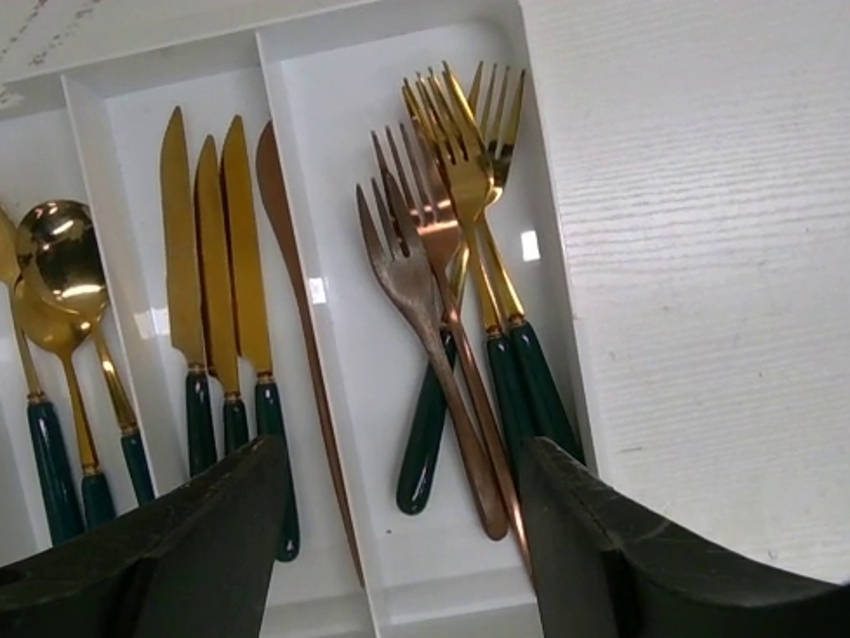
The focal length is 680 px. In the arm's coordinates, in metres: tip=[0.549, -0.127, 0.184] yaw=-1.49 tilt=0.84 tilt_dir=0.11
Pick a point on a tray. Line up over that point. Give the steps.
Tray: at (77, 136)
Where the gripper would land: (421, 395)
Gap right in the image ≈ -0.140 m
Gap up in the image ≈ 0.110 m
Image right, in the arm's axes = (cos(yaw), sin(yaw)) = (cos(-1.49), sin(-1.49)) = (0.081, -0.997)
Image up, in the arm's axes = (-sin(yaw), cos(yaw)) = (0.997, 0.081)
Move = gap right · image right + gap up · image up = -0.140 · (0.081, -0.997) + 0.110 · (0.997, 0.081) = (0.098, 0.148) m
New position = tip + move = (0.549, -0.127) + (0.098, 0.148) = (0.647, 0.021) m
Distance to move = √(0.098² + 0.148²) = 0.178 m
Lined up to begin with (within 0.02 m)? 0.178 ≥ 0.02, so no
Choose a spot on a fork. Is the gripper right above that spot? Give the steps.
Fork: at (402, 263)
Where the gripper would land: (421, 395)
Gap right in the image ≈ -0.007 m
Gap up in the image ≈ 0.057 m
Image right, in the arm's axes = (cos(yaw), sin(yaw)) = (cos(-1.49), sin(-1.49)) = (0.081, -0.997)
Image up, in the arm's axes = (-sin(yaw), cos(yaw)) = (0.997, 0.081)
Move = gap right · image right + gap up · image up = -0.007 · (0.081, -0.997) + 0.057 · (0.997, 0.081) = (0.056, 0.012) m
New position = tip + move = (0.549, -0.127) + (0.056, 0.012) = (0.605, -0.115) m
Distance to move = √(0.056² + 0.012²) = 0.057 m
Lined up (within 0.02 m)? 0.057 ≥ 0.02, so no
